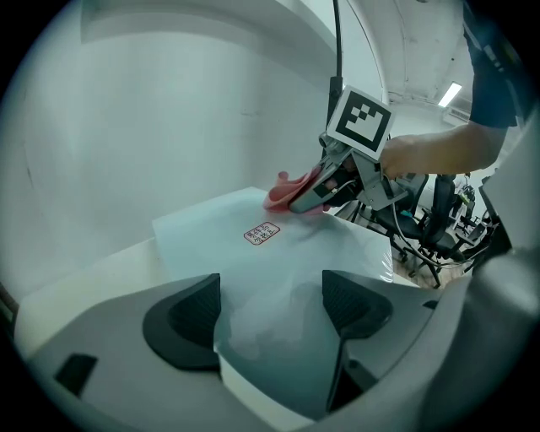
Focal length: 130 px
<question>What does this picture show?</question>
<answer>A hand-held gripper pinches a crumpled pink cloth over a pale sheet on a table, seen from between the jaws of another gripper.</answer>
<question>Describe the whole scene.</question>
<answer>In a white-walled room, a person's arm reaches in from the right, by a gripper that carries a black-and-white marker and holds a pink cloth. Below it, a pale, shiny sheet with a red printed mark lies on a table, and the dark jaws of the camera's own gripper frame the foreground. Black office chairs and cables can be seen in the background on the right.</answer>
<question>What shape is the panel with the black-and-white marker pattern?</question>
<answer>Square</answer>
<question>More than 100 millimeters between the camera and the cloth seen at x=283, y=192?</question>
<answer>Yes.</answer>
